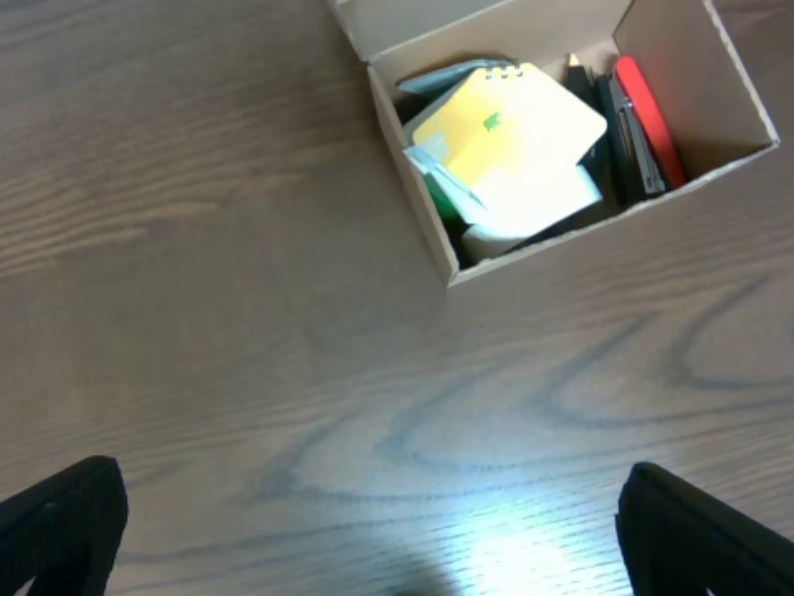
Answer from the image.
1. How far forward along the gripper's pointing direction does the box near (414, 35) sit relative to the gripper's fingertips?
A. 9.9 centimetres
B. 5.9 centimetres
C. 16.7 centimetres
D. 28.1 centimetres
D. 28.1 centimetres
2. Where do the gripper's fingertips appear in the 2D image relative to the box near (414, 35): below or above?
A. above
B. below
B. below
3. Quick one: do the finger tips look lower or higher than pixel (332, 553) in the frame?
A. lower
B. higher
B. higher
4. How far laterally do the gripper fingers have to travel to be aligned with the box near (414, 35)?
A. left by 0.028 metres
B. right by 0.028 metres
B. right by 0.028 metres
